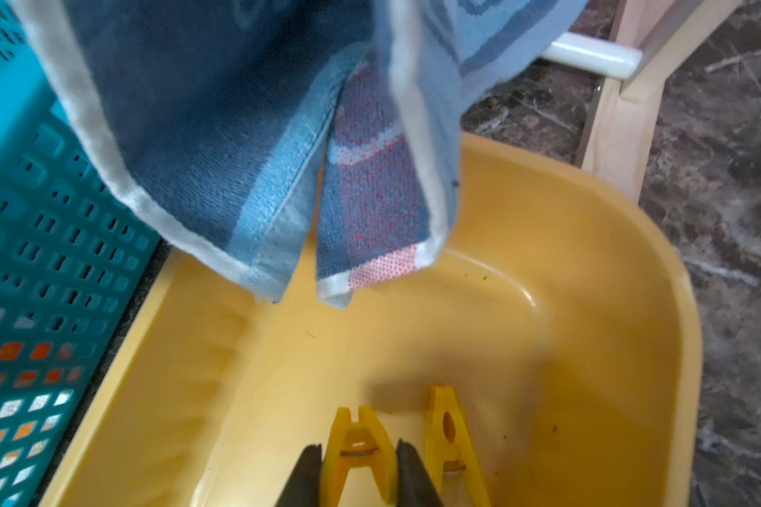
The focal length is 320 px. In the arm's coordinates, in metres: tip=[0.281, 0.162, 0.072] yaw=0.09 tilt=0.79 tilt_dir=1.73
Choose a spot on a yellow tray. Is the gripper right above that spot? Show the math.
Yellow tray: at (599, 328)
Where the gripper would land: (357, 459)
Offset right in the image: about 0.090 m
Offset up in the image: about 0.040 m
Image right, in the arm's axes = (cos(yaw), sin(yaw)) = (cos(0.09), sin(0.09)) = (0.996, 0.090)
Image up, in the arm's axes = (-sin(yaw), cos(yaw)) = (-0.090, 0.996)
Move = offset right * image right + offset up * image up = 0.090 * (0.996, 0.090) + 0.040 * (-0.090, 0.996) = (0.086, 0.048) m
Target = tip + move = (0.281, 0.162) + (0.086, 0.048) = (0.367, 0.210) m
Distance to move = sqrt(0.086^2 + 0.048^2) = 0.098 m
Lined up (within 0.02 m)? 0.098 >= 0.02, so no
